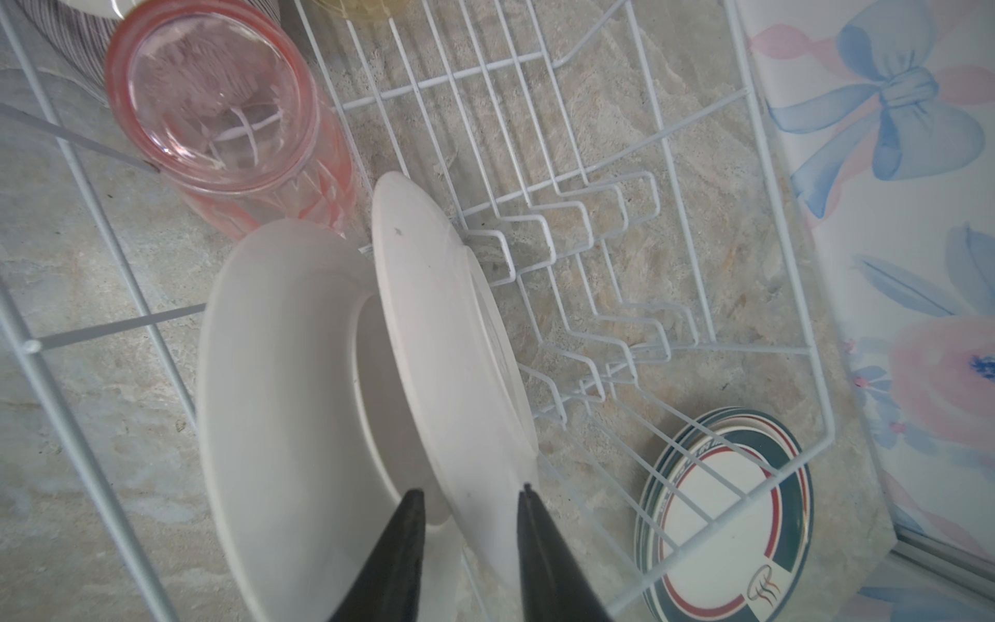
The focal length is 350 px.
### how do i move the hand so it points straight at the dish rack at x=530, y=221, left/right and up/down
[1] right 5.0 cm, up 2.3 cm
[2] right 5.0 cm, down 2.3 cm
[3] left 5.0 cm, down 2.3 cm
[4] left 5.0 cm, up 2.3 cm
1

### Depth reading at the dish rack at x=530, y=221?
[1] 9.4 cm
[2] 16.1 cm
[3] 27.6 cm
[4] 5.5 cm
3

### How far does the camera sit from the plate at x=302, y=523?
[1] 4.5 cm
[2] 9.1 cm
2

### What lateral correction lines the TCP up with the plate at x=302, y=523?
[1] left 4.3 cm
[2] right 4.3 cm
1

